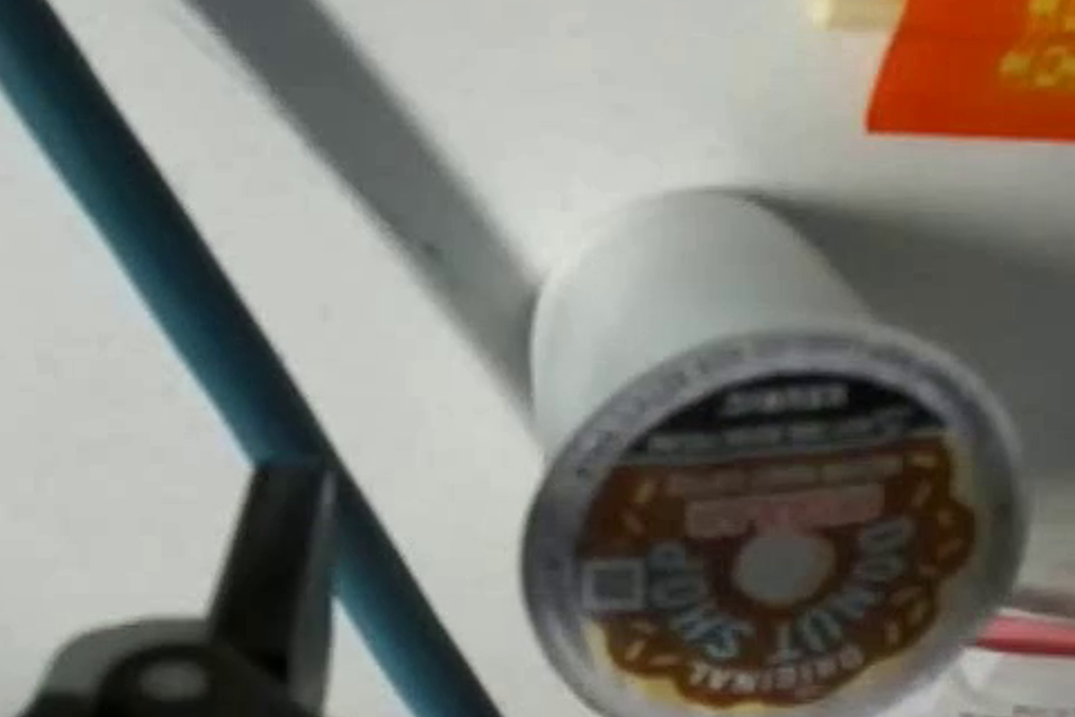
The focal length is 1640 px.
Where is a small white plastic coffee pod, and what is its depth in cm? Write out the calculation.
Position in the image: (771, 487)
Edges: (547, 457), (1021, 494)
Size in the image = sqrt((1021 - 547)**2 + (494 - 457)**2) = 475 px
Physical size ~ 4.6 cm
Distance from the camera = focal length * physical size / size in the image = 1640 * 4.6 / 475 = 15.9 cm
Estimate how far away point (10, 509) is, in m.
0.203
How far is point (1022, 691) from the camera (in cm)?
21.9
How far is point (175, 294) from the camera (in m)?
0.160
